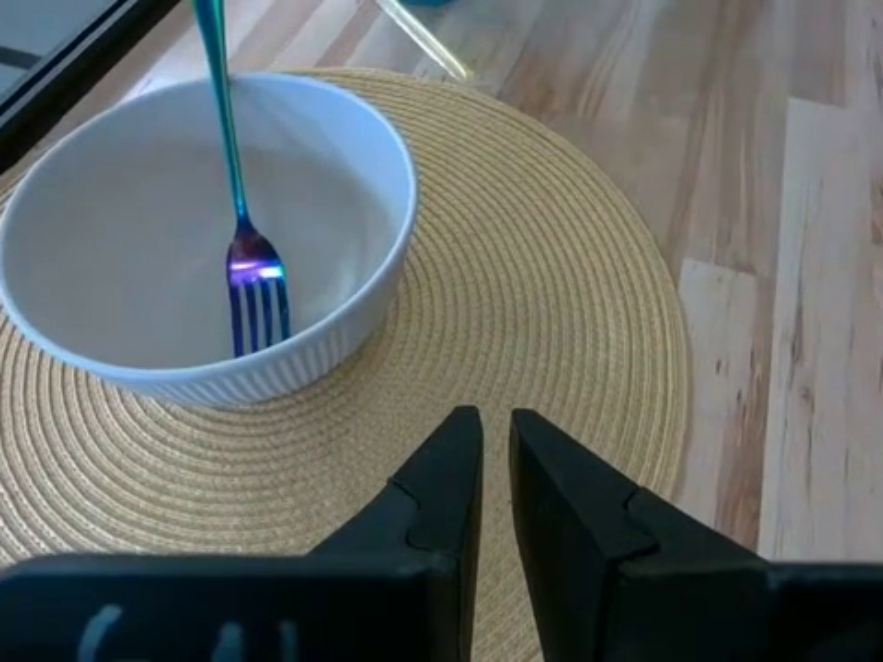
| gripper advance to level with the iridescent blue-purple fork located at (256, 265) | 151 millimetres |
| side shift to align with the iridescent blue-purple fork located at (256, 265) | 92 millimetres to the left |
